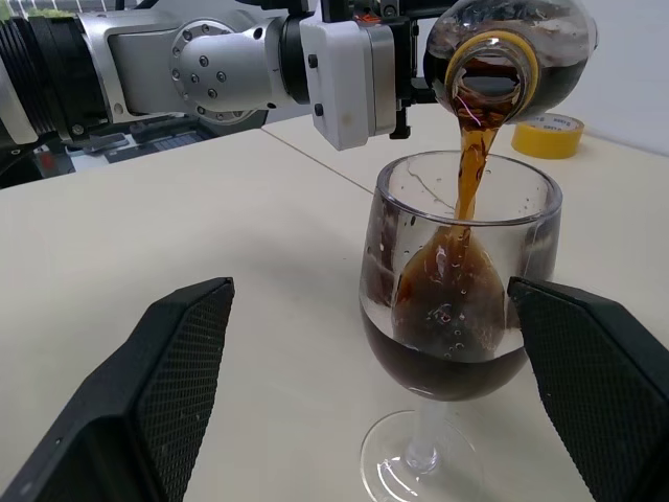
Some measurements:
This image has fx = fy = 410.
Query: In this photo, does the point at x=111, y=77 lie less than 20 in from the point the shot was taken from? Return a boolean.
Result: true
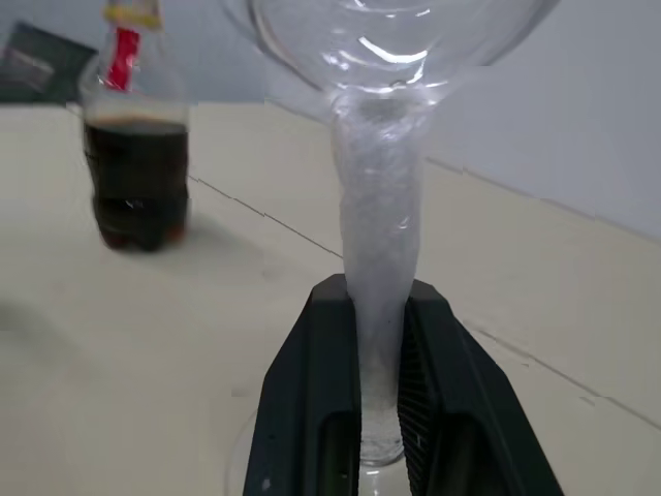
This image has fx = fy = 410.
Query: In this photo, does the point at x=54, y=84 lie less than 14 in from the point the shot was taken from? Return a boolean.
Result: false
